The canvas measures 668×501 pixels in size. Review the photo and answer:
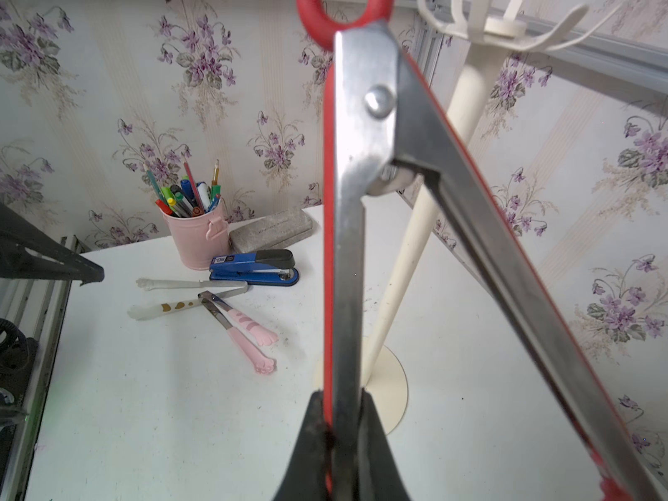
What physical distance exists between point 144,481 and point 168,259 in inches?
12.90

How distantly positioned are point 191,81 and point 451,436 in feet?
2.142

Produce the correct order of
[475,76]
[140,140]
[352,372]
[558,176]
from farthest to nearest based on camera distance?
[140,140] → [558,176] → [475,76] → [352,372]

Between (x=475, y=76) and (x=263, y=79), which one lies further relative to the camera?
(x=263, y=79)

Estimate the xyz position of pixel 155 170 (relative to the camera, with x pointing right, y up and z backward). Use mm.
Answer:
(-343, 143, -550)

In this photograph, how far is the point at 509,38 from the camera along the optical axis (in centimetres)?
12.5

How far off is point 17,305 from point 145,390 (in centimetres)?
26.9

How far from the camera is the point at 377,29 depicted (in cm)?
6.3

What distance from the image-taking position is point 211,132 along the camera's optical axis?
0.547 meters

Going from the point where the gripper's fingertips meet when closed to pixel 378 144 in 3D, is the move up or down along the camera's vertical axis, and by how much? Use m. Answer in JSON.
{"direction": "up", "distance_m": 0.073}

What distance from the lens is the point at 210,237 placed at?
48.8cm

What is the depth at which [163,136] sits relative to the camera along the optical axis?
0.519 meters

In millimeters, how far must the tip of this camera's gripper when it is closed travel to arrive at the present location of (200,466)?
347

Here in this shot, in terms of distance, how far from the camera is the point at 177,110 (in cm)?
50.1

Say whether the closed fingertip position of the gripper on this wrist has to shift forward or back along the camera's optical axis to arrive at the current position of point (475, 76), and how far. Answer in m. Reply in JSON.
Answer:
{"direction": "forward", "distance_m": 0.048}

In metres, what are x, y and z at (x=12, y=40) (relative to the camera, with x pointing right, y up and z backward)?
(-0.422, 0.257, -0.381)

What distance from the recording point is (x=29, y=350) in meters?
0.400

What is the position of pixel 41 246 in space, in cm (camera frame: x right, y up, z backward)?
(-21.4, 0.2, -21.2)

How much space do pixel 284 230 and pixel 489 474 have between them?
480mm

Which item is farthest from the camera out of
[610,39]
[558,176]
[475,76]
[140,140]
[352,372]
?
[140,140]

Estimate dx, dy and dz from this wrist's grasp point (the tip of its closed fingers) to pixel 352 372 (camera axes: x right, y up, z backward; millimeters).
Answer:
(1, 20, 21)

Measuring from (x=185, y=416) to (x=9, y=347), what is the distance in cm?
25.0

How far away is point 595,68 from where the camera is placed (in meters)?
0.345

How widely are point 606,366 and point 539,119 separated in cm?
38.7

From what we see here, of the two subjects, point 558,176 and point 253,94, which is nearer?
point 558,176

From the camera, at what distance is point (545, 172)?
1.494 ft

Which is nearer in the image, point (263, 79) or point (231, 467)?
point (231, 467)
